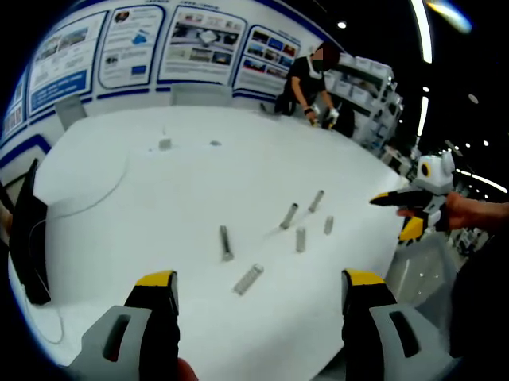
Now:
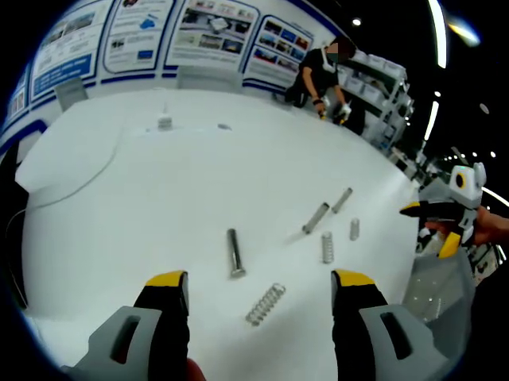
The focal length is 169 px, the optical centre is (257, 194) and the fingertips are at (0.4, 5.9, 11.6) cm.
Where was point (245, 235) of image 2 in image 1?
[234, 230]
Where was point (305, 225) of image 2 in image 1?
[282, 223]
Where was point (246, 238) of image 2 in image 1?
[235, 232]
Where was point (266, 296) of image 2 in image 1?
[248, 273]
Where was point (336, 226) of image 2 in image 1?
[312, 222]
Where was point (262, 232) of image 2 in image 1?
[246, 228]
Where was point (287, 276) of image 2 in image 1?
[266, 260]
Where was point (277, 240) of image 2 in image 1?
[260, 233]
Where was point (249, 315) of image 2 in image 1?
[235, 287]
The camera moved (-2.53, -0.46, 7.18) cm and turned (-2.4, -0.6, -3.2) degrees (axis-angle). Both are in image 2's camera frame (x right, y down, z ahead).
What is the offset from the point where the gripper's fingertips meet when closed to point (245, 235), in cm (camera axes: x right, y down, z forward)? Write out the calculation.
Match in image 1: (234, 230)
Lens distortion: too large to triangulate
Depth by eye ≈ 21.2 cm
Right of the camera ≈ -1.5 cm
Down from the camera ≈ 5.3 cm
From the fingertips = (right, down, depth) − fingertips = (-1.5, 5.3, 21.2) − (0.4, 5.9, 11.6) = (-1.9, -0.6, 9.6) cm
Between the fingers? no
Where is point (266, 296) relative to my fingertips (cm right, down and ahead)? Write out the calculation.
Match in image 1: (248, 273)
Lens distortion: too large to triangulate
Depth by eye ≈ 15.9 cm
Right of the camera ≈ 0.9 cm
Down from the camera ≈ 11.1 cm
From the fingertips = (right, down, depth) − fingertips = (0.9, 11.1, 15.9) − (0.4, 5.9, 11.6) = (0.5, 5.2, 4.3) cm
Between the fingers? no
